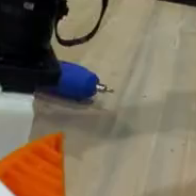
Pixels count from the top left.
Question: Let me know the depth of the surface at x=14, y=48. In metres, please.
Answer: about 0.30 metres

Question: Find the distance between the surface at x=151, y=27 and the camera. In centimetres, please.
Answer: about 82 centimetres

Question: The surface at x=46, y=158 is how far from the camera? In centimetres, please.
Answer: about 17 centimetres

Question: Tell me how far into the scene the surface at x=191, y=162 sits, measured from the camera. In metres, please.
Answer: about 0.45 metres

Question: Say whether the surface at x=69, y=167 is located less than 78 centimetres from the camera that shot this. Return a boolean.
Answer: true

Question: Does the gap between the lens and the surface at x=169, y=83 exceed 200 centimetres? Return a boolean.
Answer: false

